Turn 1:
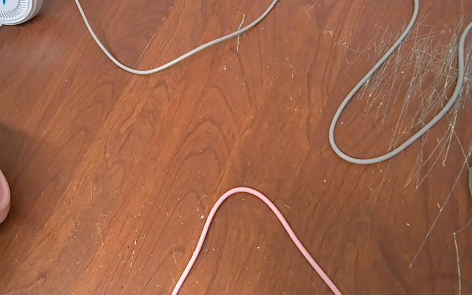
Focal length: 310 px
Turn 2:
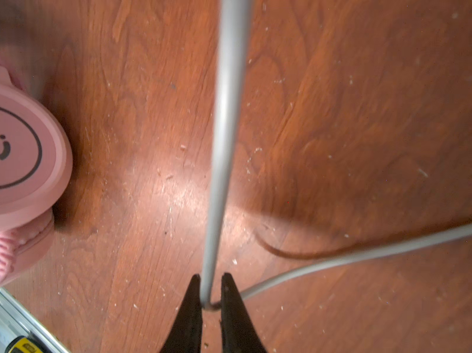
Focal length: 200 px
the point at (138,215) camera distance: 15.3 centimeters
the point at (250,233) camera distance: 13.2 centimeters
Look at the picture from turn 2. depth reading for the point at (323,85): 10.2 centimeters
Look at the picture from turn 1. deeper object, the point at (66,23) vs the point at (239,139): the point at (66,23)
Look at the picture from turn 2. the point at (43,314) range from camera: 24.2 centimeters
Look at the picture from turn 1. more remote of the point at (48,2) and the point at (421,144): the point at (48,2)
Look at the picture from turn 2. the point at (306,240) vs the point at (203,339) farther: the point at (203,339)
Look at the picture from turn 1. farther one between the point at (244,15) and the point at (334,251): the point at (244,15)
